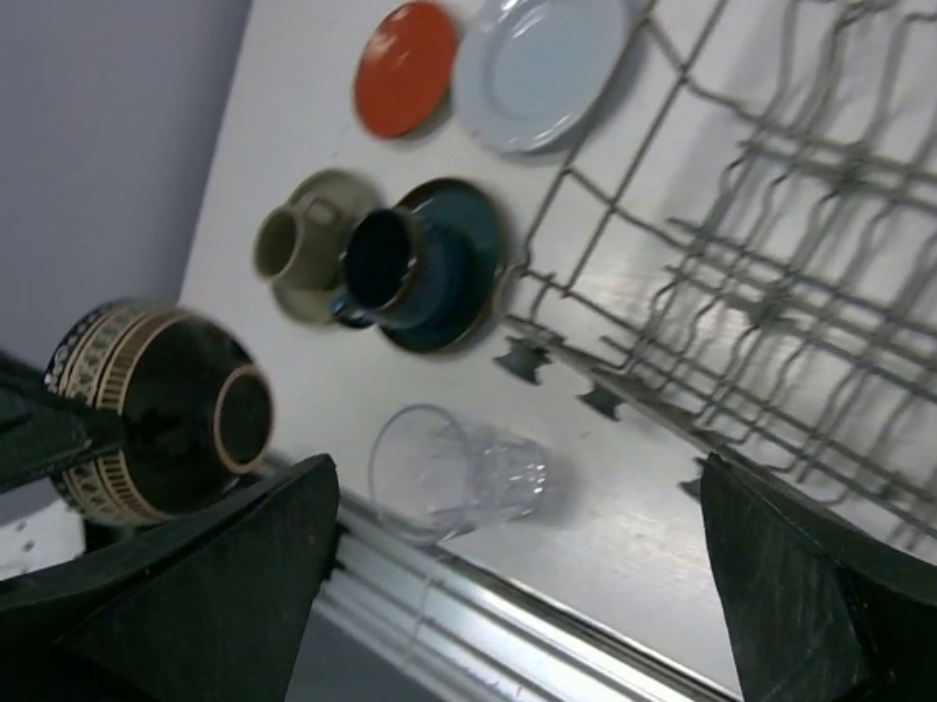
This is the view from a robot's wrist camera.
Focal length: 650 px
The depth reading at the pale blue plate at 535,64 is 0.484 m.
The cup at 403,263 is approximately 0.093 m in width.
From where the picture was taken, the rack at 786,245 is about 0.366 m away.
